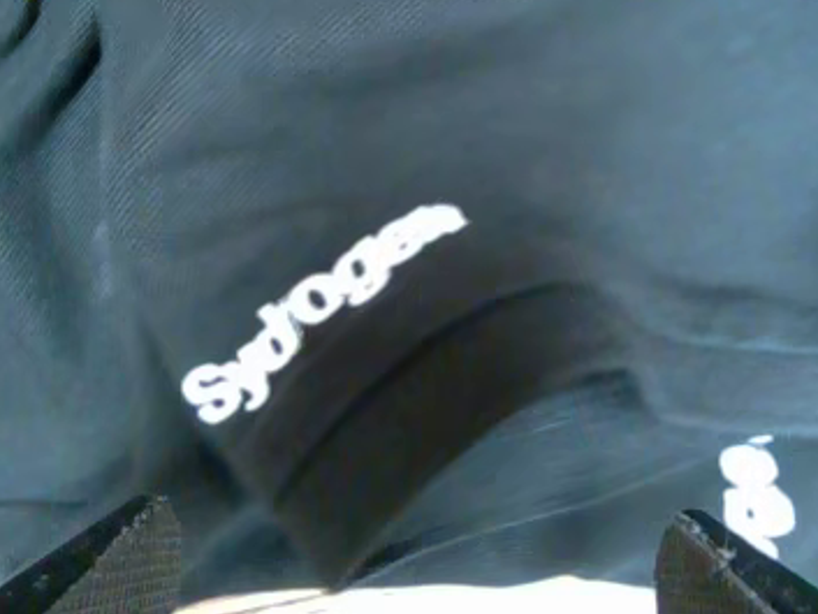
whats the distance gripper tips -> the dark fabric @ (763, 82)
(in inches) No need to be exact. Reply in plain English.
Straight-line range from the fingertips to the dark fabric @ (763, 82): 4 in.
